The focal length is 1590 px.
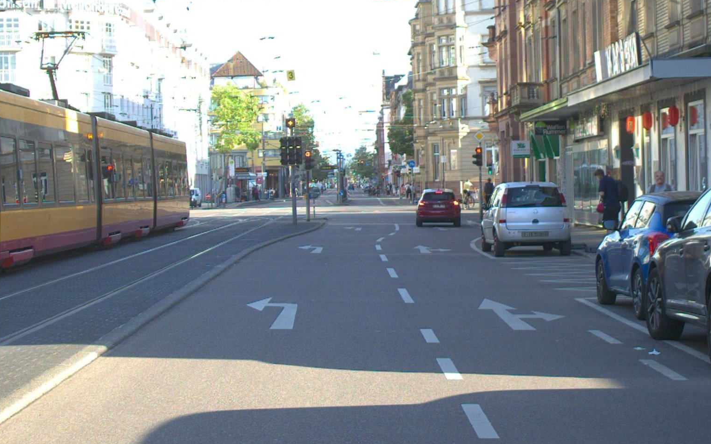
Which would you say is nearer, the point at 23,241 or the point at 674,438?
the point at 674,438

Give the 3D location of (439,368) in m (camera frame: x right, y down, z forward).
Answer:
(0.76, 1.31, 14.42)

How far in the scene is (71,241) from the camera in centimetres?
3207

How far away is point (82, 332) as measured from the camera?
17.6 metres

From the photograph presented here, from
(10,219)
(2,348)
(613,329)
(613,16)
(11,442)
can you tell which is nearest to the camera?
(11,442)

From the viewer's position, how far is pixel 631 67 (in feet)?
127

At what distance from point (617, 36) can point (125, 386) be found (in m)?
35.2

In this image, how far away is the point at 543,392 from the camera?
12743 millimetres

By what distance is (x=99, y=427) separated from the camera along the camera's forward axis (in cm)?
1099

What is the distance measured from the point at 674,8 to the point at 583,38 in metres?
16.2

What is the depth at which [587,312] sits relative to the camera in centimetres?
2077

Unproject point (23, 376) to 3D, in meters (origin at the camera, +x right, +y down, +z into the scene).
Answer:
(-2.84, 1.31, 13.60)

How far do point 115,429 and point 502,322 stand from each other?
912cm

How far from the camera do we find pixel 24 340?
1690cm

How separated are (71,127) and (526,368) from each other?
19984 millimetres

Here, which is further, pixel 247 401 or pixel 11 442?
pixel 247 401

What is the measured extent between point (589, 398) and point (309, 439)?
9.56ft

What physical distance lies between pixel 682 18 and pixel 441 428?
2818cm

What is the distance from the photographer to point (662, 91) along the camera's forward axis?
34825 millimetres

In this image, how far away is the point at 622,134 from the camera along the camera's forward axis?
4546 cm

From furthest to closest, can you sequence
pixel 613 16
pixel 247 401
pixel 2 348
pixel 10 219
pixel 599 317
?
1. pixel 613 16
2. pixel 10 219
3. pixel 599 317
4. pixel 2 348
5. pixel 247 401

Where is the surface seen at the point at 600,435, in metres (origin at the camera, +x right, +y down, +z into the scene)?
(1.61, 1.40, 10.51)

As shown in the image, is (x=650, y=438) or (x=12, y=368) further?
(x=12, y=368)
